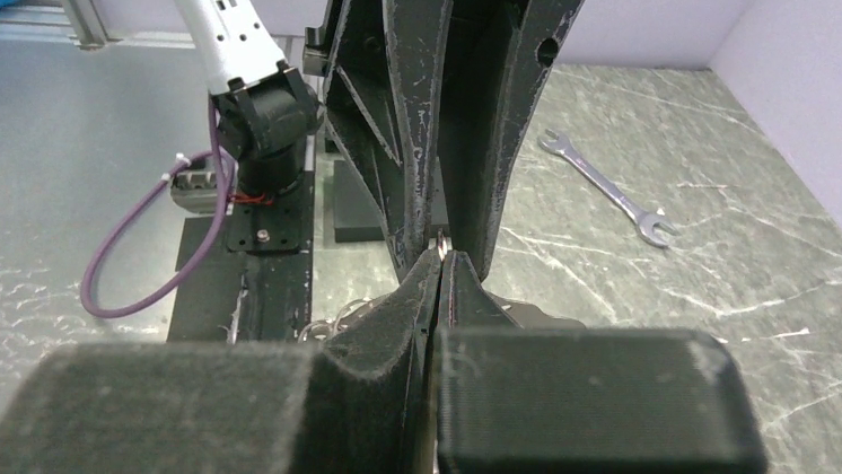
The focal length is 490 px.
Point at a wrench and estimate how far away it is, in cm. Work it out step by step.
Pixel: (558, 146)
Edge pixels: (546, 139), (655, 229)
Span in pixels = √((655 - 546)² + (229 - 139)²) = 141 px
True span ≈ 18.8 cm
Distance from the camera = focal length × true span / span in pixels = 490 × 18.8 / 141 = 65.3 cm
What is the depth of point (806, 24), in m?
0.734
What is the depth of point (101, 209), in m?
0.497
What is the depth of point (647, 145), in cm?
72.2
